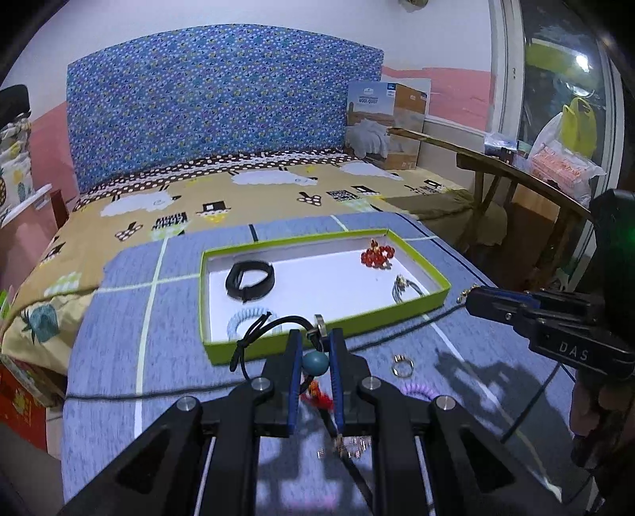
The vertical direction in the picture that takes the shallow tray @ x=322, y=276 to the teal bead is down.
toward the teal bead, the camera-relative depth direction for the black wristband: closer
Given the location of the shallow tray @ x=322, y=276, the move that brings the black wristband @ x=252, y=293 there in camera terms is 0.079 m right, 0.017 m up and 0.049 m forward.
